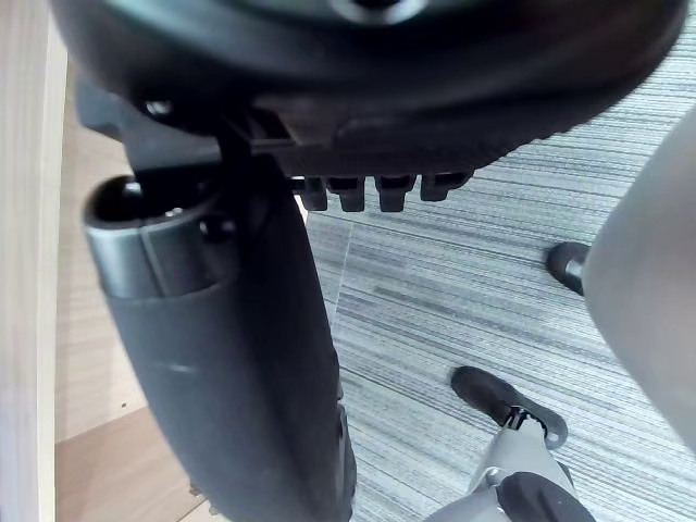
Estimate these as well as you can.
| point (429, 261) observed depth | 590 millimeters |
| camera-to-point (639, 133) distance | 449 millimeters |
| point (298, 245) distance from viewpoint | 68 millimeters |
